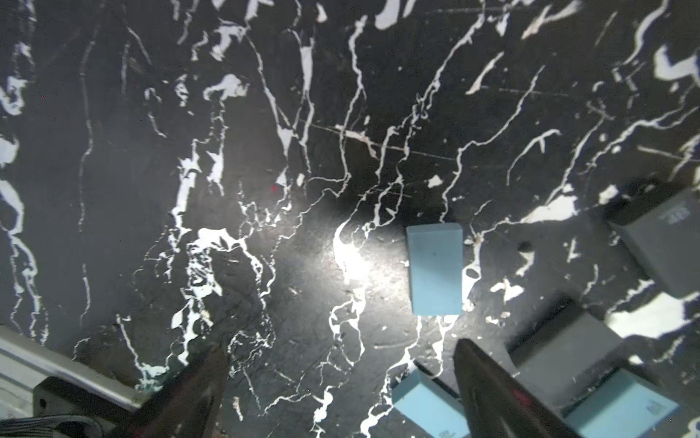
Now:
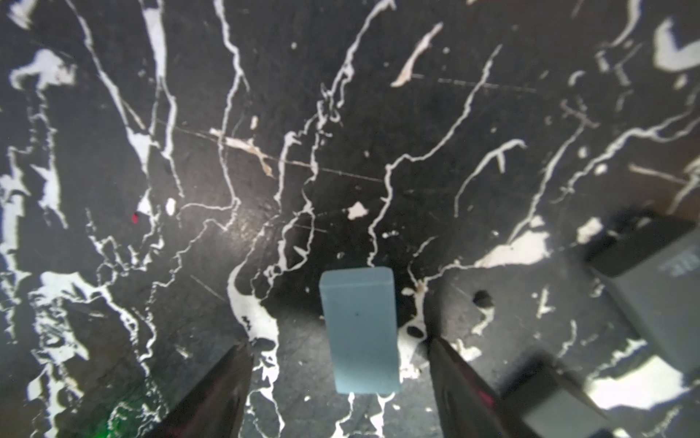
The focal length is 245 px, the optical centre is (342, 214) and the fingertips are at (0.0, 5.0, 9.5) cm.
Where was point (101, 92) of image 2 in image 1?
[263, 101]
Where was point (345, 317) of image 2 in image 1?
[425, 256]
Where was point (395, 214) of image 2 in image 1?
[462, 183]
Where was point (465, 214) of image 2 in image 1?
[514, 183]
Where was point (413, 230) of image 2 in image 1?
[475, 195]
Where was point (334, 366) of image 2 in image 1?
[413, 296]
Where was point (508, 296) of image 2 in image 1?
[545, 245]
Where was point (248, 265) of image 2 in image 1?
[351, 222]
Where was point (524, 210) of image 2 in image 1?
[559, 180]
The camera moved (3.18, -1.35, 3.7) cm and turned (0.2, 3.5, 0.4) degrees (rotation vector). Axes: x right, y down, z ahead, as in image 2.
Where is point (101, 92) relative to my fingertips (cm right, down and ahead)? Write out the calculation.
Match in image 1: (263, 101)
Lens distortion: small
With the camera's turn undone = (263, 101) rotated by (-0.2, -3.5, -0.4) degrees = (245, 100)
Disparity in x = 245 − 101 = 144 px
Pixels from centre = 245 − 342 = -97 px
Depth = (focal length × move right − pixels from centre × move ahead) ÷ disparity = (245 × 3.18 − (-97) × 3.7) ÷ 144 = (779.1 − (-358.9)) ÷ 144 = 1138 ÷ 144 = 7.9 cm
Right of the camera ≈ -7.8 cm
Down from the camera ≈ -3.7 cm
From the fingertips = (right, down, depth) − fingertips = (-7.8, -3.7, 7.9) − (0.0, 5.0, 9.5) = (-7.8, -8.7, -1.6) cm
Between the fingers? no
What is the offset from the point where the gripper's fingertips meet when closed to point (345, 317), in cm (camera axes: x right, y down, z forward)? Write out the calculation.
Match in image 1: (425, 256)
Lens distortion: small
With the camera's turn undone = (425, 256) rotated by (-0.2, -3.5, -0.4) degrees = (409, 256)
Disparity in x = 409 − 345 = 64 px
Pixels from centre = 409 − 342 = 67 px
Depth = (focal length × move right − pixels from centre × move ahead) ÷ disparity = (245 × 3.18 − 67 × 3.7) ÷ 64 = (779.1 − 247.9) ÷ 64 = 531.2 ÷ 64 = 8.3 cm
Right of the camera ≈ 0.1 cm
Down from the camera ≈ 3.3 cm
From the fingertips = (right, down, depth) − fingertips = (0.1, 3.3, 8.3) − (0.0, 5.0, 9.5) = (0.1, -1.7, -1.2) cm
Between the fingers? no
